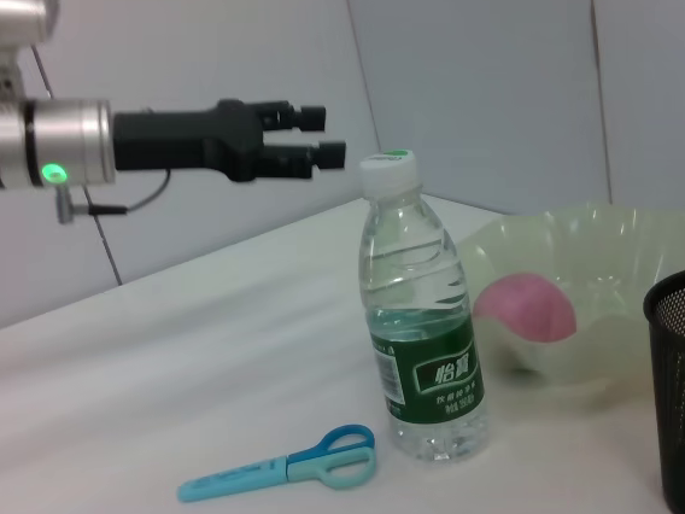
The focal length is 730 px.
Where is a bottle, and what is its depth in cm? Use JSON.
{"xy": [422, 332], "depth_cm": 39.2}
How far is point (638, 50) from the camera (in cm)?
56.1
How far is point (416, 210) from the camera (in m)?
0.391
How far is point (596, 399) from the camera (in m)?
0.446
